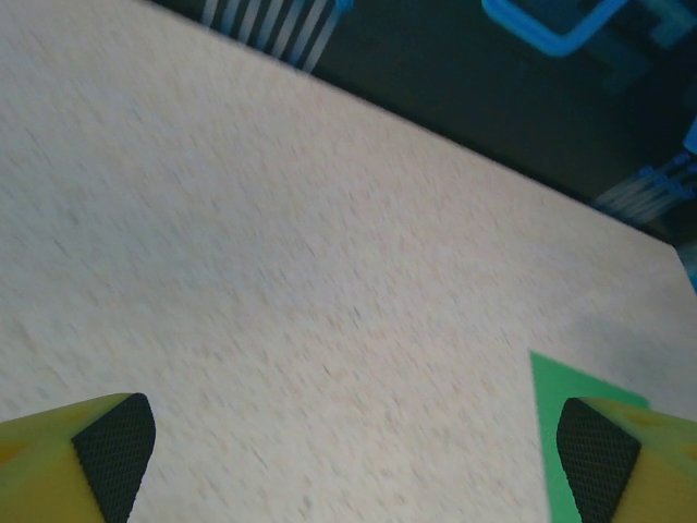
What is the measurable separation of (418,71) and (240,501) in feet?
1.447

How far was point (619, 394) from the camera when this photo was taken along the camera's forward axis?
1.554 ft

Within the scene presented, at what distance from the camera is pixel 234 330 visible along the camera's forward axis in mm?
291

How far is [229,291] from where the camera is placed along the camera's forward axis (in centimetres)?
30.2

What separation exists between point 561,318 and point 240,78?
0.434 metres

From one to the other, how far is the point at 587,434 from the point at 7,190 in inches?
12.76

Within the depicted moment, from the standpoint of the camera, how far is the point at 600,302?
547 mm

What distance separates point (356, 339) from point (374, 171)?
0.189m

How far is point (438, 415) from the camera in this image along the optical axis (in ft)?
1.116

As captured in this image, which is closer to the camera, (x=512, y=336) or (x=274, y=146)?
(x=274, y=146)

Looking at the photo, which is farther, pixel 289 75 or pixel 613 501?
pixel 289 75

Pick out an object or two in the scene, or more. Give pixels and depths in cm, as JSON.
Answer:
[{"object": "sheet", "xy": [549, 401], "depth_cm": 41.3}]

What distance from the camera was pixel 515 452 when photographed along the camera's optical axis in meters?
0.362

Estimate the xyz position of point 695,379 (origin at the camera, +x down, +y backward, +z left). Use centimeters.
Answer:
(16.3, -57.5, -47.6)

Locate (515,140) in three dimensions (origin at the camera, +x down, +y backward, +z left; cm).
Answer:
(-16.0, -55.8, -22.1)

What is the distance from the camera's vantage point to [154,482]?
0.229 metres

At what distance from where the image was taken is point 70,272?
25.7cm

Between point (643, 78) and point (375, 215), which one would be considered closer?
point (375, 215)
